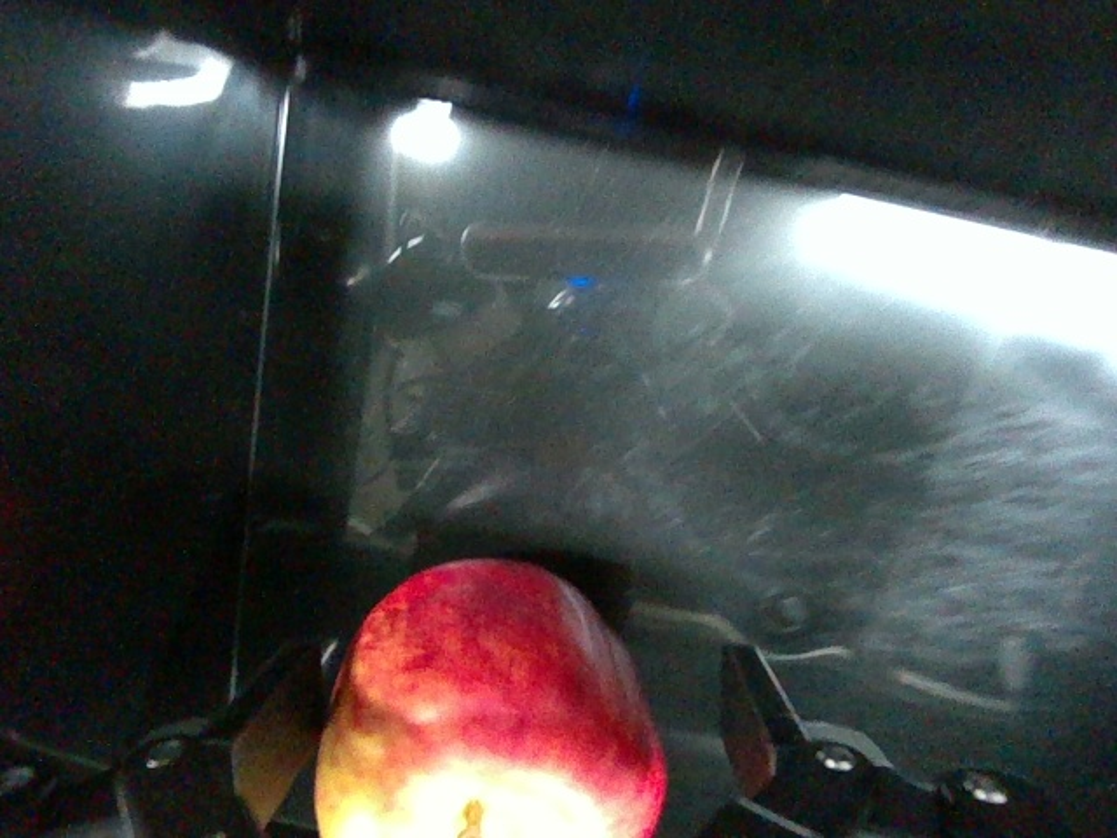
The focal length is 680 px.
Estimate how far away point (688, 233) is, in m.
0.157
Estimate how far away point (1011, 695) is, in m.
0.182
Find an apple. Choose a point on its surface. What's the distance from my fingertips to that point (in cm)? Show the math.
Where the fingertips would meet: at (521, 682), depth ≈ 16.4 cm
Apple: at (491, 716), depth ≈ 12.0 cm
Ahead = object depth − fingertip depth = 12.0 − 16.4 = -4.4 cm
Right of the fingertips ≈ -0.3 cm
Down from the fingertips ≈ -1.0 cm
Total distance = √(ahead² + right² + down²) = √((-4.4)² + (-0.3)² + (-1.0)²) = 4.5 cm
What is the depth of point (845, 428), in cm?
16.7
